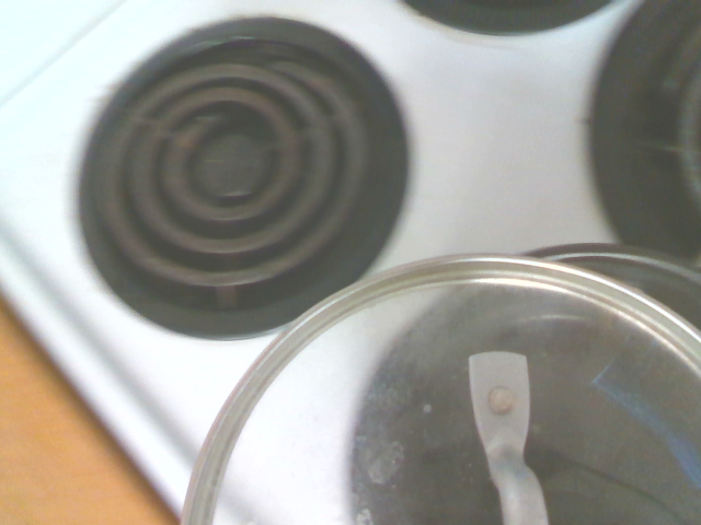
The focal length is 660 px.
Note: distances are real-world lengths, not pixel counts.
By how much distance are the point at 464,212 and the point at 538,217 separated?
3.8 centimetres

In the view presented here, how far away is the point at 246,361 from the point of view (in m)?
0.339

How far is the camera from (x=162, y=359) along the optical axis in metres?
0.343

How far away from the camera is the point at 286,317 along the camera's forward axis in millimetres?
339

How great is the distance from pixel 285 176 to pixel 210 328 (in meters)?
0.089

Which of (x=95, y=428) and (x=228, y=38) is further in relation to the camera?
(x=228, y=38)

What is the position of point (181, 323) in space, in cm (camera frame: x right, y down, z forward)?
(-8.8, 3.4, 34.3)

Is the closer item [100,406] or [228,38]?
[100,406]

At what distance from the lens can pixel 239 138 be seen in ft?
1.195

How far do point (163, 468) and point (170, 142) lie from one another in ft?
0.560

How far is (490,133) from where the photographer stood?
0.362 metres

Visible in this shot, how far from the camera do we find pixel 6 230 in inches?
14.29

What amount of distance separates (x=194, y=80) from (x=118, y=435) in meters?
0.192

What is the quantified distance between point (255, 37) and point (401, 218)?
13.3 centimetres

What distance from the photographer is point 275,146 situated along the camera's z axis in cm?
36.2

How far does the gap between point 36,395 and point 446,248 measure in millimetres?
218

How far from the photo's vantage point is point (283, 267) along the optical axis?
1.127ft

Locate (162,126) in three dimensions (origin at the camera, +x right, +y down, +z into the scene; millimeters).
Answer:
(-104, -72, 368)

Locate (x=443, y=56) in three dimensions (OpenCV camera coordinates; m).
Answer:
(0.051, -0.113, 0.375)

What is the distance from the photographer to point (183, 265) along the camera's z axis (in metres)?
0.347
